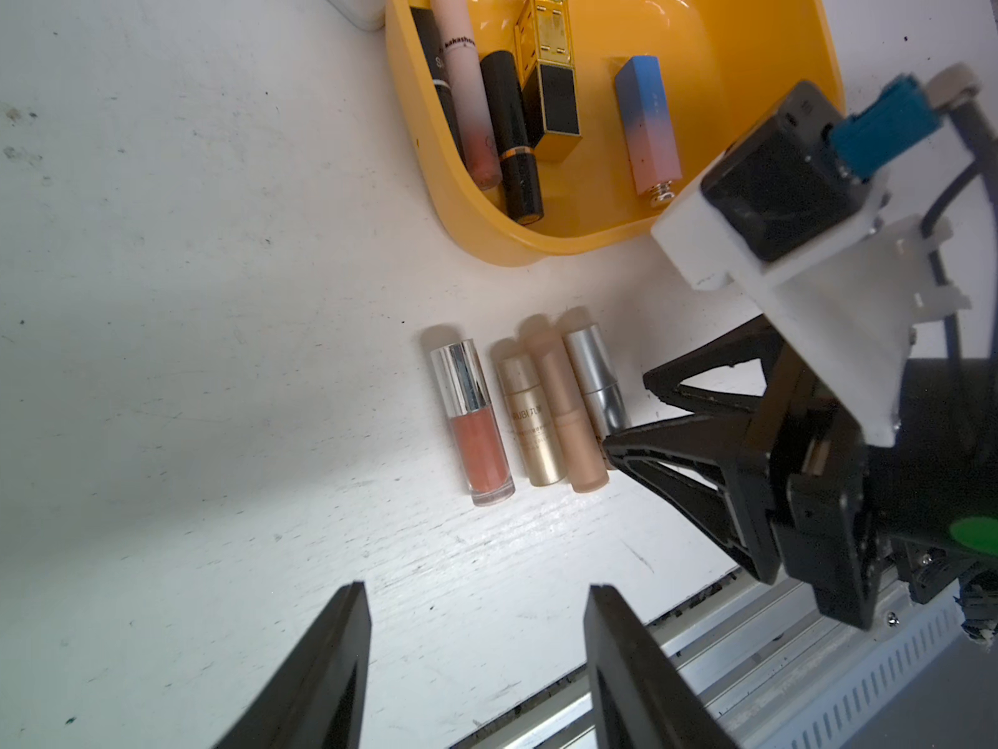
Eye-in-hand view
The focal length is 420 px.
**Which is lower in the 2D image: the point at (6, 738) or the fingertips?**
the point at (6, 738)

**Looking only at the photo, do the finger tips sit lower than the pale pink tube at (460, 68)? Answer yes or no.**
yes

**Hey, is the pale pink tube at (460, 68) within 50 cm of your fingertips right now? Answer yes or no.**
yes

